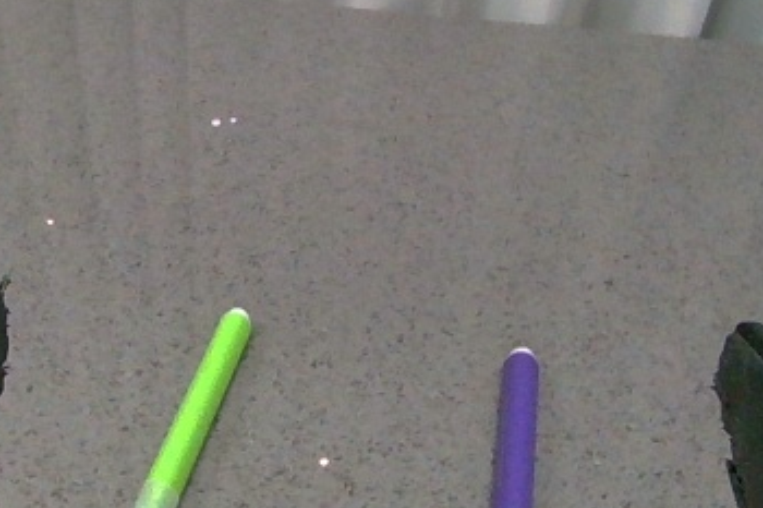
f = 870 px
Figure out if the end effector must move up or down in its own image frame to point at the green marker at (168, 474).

It has to go down to point at the green marker at (168, 474).

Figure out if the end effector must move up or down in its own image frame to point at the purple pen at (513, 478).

It has to go down to point at the purple pen at (513, 478).

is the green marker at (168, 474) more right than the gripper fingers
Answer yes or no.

No.

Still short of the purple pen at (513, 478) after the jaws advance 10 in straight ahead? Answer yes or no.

No.

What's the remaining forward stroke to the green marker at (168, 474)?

Approx. 5.8 in.

